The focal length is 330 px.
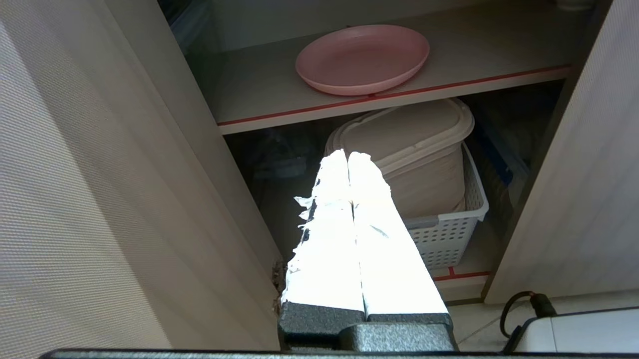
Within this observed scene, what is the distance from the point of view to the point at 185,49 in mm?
427

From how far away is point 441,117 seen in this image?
0.516 meters

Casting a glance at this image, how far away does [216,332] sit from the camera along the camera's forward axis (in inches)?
14.76

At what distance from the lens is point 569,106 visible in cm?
31.7

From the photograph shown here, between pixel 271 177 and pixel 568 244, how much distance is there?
698mm

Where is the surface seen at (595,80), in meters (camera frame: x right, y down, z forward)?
(0.253, -0.096, 0.296)

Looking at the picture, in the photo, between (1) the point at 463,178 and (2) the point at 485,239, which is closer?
(1) the point at 463,178

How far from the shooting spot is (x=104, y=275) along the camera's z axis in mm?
229

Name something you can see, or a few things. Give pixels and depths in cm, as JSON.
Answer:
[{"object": "cabinet", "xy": [124, 200], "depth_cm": 25.6}, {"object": "dish", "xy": [362, 59], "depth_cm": 50.7}]

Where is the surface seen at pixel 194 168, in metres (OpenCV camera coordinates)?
(-0.143, -0.018, 0.364)

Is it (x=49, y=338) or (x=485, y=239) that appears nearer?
(x=49, y=338)

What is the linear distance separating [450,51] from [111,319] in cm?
52.2

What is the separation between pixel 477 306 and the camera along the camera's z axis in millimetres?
691

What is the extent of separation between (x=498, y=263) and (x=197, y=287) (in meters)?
0.476

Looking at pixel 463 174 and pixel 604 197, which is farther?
pixel 463 174

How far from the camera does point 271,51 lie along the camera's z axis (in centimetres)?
59.3

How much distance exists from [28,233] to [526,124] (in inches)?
29.32

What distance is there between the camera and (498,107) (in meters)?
0.676
